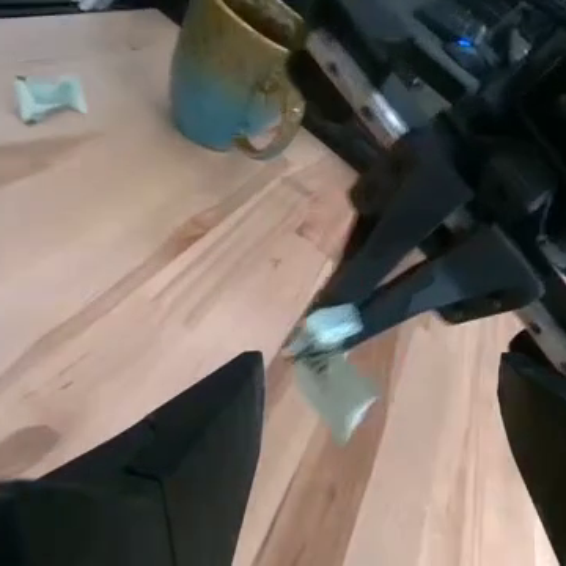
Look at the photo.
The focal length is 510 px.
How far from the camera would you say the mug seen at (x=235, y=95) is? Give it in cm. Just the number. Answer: 37.7
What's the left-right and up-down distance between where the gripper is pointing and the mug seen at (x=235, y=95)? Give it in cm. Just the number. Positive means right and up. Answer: [-9.0, +5.5]
